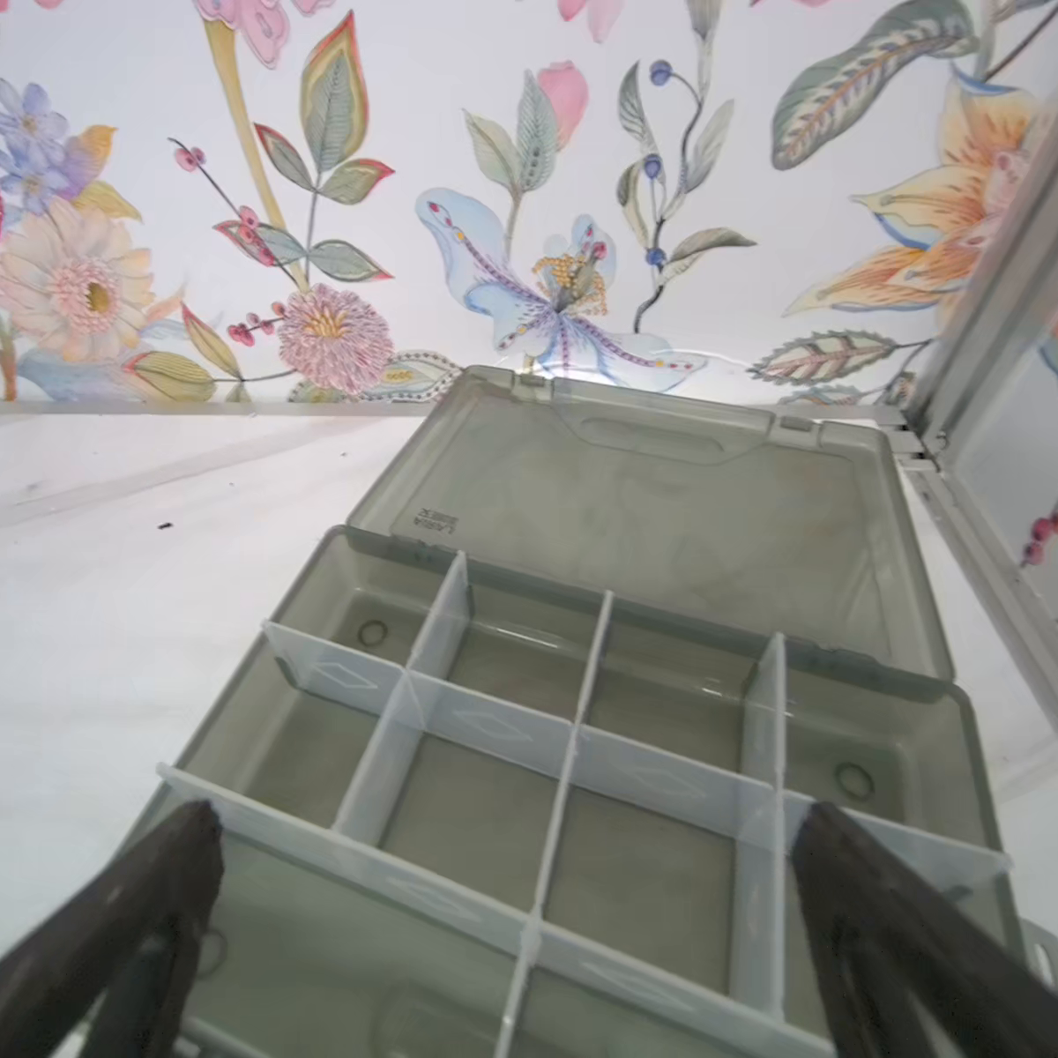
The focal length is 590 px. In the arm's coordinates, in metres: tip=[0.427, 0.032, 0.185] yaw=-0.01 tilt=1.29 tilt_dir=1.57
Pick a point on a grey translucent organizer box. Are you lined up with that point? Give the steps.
Grey translucent organizer box: pixel (513, 758)
Going straight down, the gripper lands at: (518, 1039)
Offset right in the image ≈ -0.001 m
Offset up in the image ≈ 0.091 m
Image right, in the arm's axes = (cos(yaw), sin(yaw)) = (cos(-0.01), sin(-0.01)) = (1.000, -0.010)
Image up, in the arm's axes = (-sin(yaw), cos(yaw)) = (0.010, 1.000)
Move = offset right × image right + offset up × image up = -0.001 × (1.000, -0.010) + 0.091 × (0.010, 1.000) = (0.000, 0.091) m
Target = tip + move = (0.427, 0.032) + (0.000, 0.091) = (0.427, 0.123) m
Length of the move = √(0.000² + 0.091²) = 0.091 m
Lined up (within 0.02 m)? 0.091 ≥ 0.02, so no
